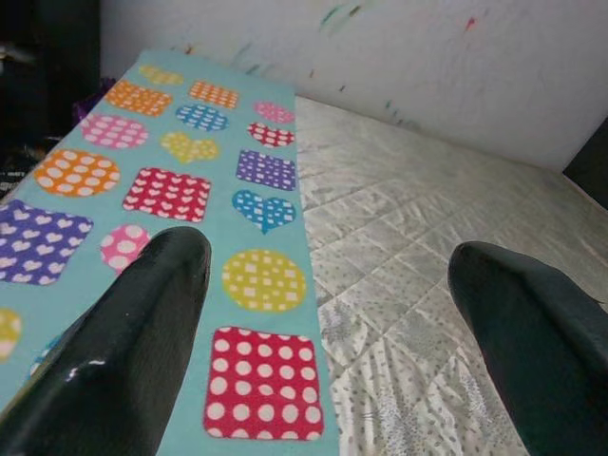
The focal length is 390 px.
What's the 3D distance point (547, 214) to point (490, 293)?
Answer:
Looks like 132.9 centimeters.
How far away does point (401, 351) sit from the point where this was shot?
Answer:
Estimated at 56.4 centimeters.
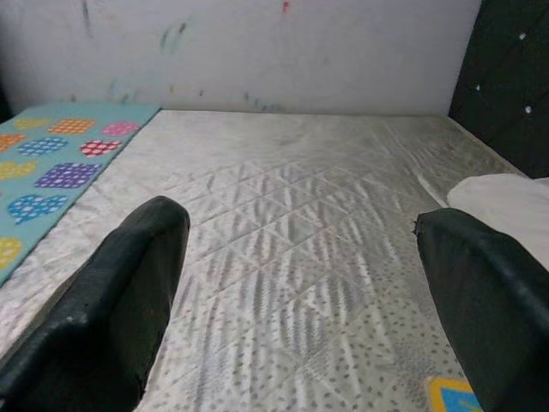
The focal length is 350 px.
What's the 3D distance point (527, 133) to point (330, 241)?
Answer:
Looks like 72.8 centimeters.
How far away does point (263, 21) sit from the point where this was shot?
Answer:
Estimated at 126.0 centimeters.
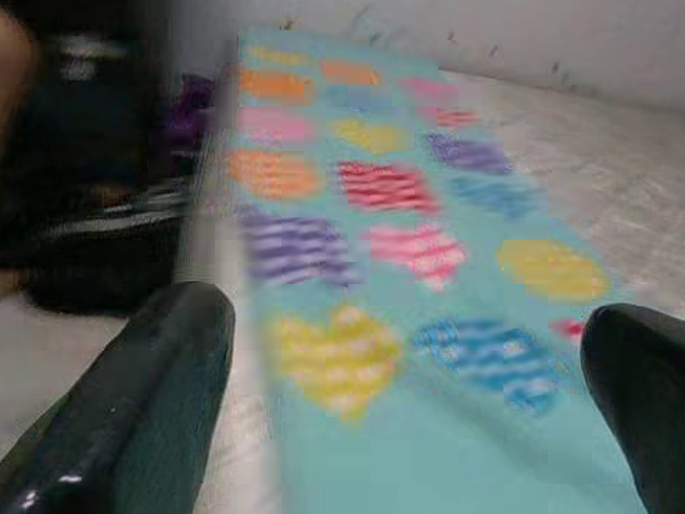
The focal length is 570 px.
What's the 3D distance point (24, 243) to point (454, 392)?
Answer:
Looks like 85.2 centimeters.
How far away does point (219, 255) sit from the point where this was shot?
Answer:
Estimated at 56.2 centimeters.
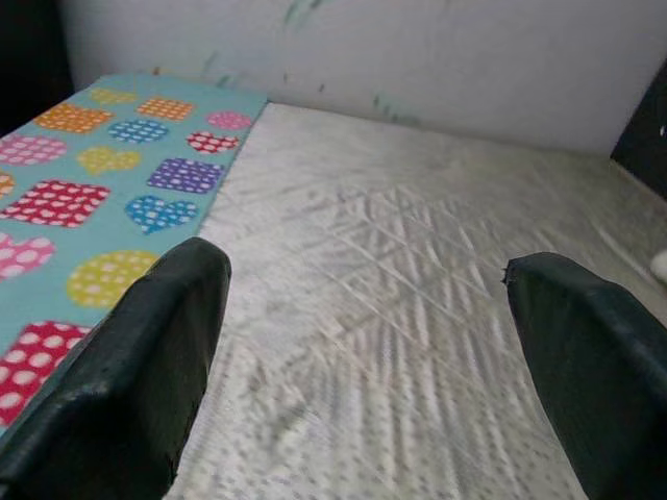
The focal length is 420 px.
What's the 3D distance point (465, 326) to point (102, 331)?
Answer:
Looks like 65.1 centimeters.
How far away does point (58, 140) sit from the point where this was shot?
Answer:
Estimated at 91.2 centimeters.
